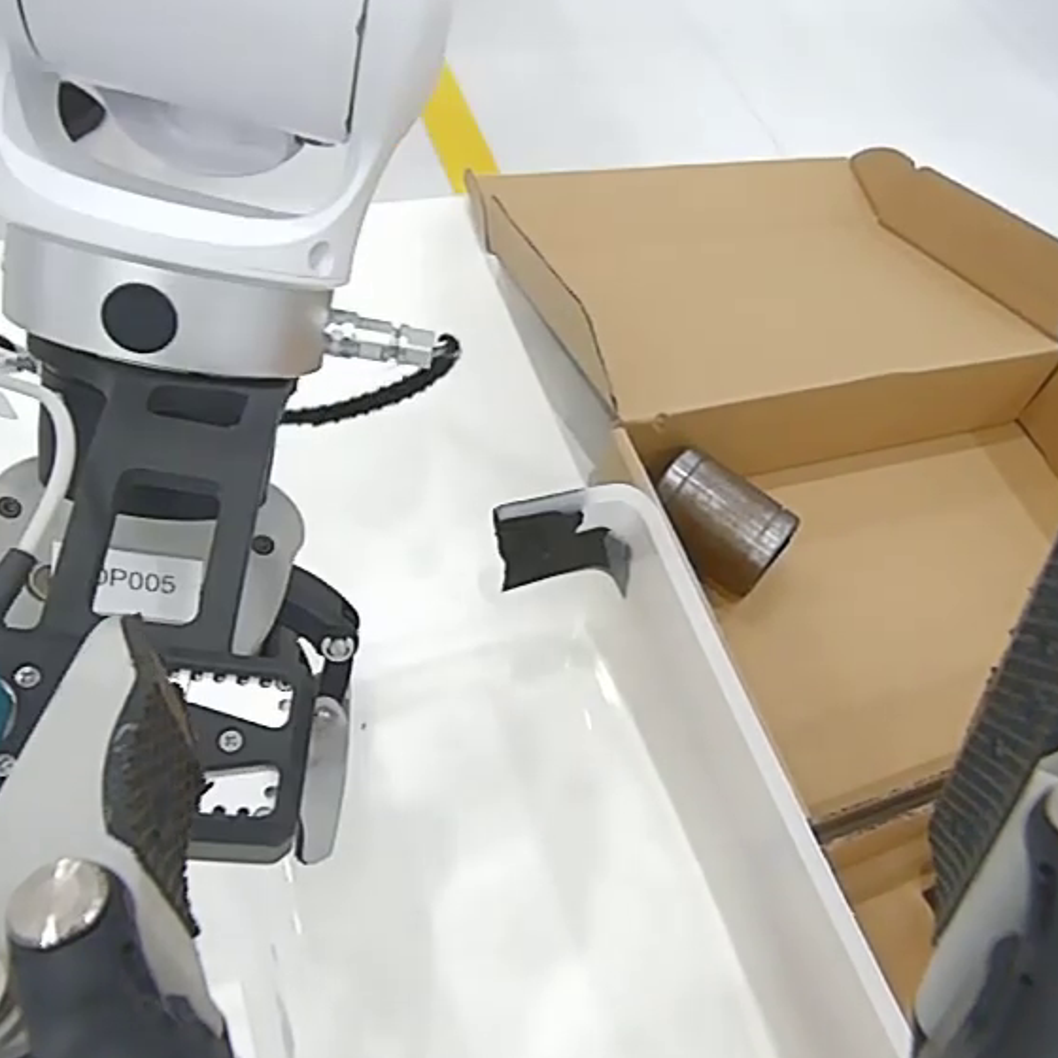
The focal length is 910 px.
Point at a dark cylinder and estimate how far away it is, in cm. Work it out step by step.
Location: (730, 516)
Edge pixels: (656, 478), (773, 565)
Span in pixels = √((773 - 656)² + (565 - 478)²) = 146 px
True span ≈ 7.4 cm
Distance = focal length · true span / span in pixels = 910 · 7.4 / 146 = 46.1 cm
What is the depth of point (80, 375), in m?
0.203
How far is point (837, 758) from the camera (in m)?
0.453
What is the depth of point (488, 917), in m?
0.387
